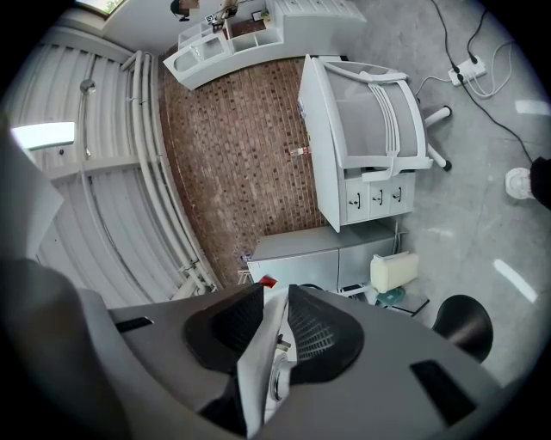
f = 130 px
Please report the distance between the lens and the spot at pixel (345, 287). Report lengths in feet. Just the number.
4.0
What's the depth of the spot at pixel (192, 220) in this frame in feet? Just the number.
5.5
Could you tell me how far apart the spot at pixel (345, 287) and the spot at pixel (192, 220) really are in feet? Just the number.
7.0
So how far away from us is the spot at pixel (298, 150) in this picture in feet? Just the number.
3.7
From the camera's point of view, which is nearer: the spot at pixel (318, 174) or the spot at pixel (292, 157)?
spot at pixel (318, 174)
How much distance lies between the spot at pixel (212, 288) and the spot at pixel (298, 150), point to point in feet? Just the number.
7.3
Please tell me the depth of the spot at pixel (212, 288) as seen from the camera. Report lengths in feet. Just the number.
6.0
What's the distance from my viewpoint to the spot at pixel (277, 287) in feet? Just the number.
4.0
